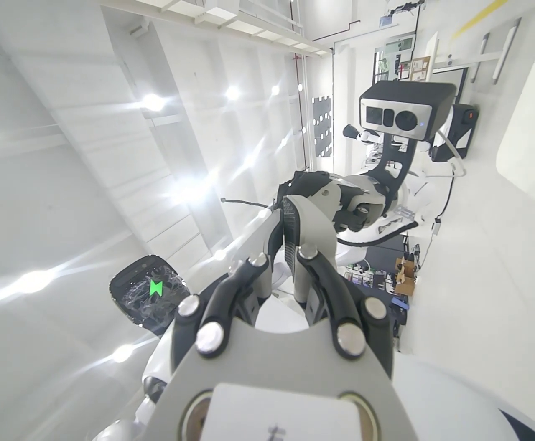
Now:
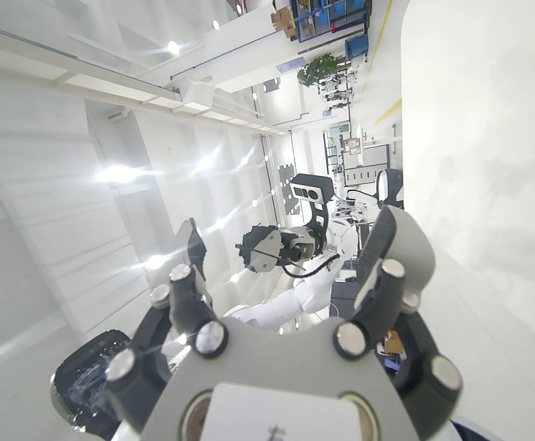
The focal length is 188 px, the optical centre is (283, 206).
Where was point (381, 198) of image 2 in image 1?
[436, 144]
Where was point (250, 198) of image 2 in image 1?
[279, 136]
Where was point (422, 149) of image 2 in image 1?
out of view
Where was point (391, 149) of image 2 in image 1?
[470, 75]
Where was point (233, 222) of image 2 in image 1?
[262, 163]
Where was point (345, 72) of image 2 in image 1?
out of view
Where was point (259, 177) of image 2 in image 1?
[291, 111]
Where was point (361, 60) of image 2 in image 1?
out of view
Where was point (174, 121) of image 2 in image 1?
[198, 36]
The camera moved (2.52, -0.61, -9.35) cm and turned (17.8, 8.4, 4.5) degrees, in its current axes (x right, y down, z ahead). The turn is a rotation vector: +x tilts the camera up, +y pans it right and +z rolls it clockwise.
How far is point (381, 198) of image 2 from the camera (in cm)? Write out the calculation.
In image 1: (436, 144)
Lens distortion: small
Without the rotation = (436, 144) rotated by (-17.8, -8.4, -4.5) degrees = (386, 198)
Disparity in x = 386 − 381 = 5 px, too small to triangulate
Depth ≈ 289.6 cm
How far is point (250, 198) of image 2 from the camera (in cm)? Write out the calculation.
In image 1: (279, 136)
Lens distortion: small
Without the rotation = (279, 136) rotated by (-17.8, -8.4, -4.5) degrees = (249, 198)
Disparity in x = 249 − 250 = -1 px, too small to triangulate
Depth ≈ 704.2 cm
